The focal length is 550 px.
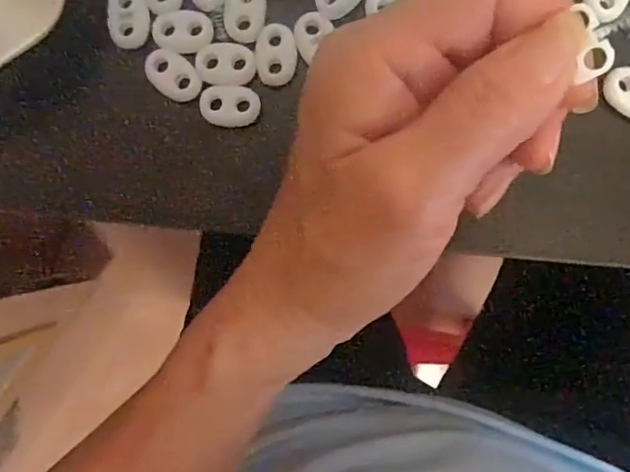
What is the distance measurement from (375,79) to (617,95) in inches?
4.54

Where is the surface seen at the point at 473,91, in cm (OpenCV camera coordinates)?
(3.7, -3.4, 12.7)

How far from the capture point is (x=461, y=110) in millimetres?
127

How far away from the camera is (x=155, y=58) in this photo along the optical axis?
0.205 m

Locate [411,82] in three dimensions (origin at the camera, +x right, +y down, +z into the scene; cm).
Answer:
(2.4, -3.8, 13.5)

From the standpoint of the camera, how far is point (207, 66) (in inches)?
8.10

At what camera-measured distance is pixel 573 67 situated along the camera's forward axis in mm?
136

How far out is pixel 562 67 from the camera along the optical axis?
13.4 cm

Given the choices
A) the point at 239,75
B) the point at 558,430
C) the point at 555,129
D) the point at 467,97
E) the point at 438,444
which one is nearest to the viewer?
the point at 467,97

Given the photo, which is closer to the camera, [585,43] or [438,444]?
[585,43]

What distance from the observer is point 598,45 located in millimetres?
136

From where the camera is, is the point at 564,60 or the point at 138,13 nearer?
the point at 564,60

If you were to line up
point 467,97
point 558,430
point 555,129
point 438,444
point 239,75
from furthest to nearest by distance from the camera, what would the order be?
1. point 558,430
2. point 438,444
3. point 239,75
4. point 555,129
5. point 467,97

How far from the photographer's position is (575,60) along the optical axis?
13.6 cm

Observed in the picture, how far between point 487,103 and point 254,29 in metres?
0.110

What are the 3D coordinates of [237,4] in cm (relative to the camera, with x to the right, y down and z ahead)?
(-2.9, -8.6, 20.4)

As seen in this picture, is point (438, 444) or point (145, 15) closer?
point (145, 15)

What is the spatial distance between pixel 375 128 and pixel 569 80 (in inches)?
2.00

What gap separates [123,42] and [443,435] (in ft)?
0.802

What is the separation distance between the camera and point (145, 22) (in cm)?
20.5

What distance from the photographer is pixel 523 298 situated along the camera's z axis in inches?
15.26

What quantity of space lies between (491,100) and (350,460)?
21.5cm
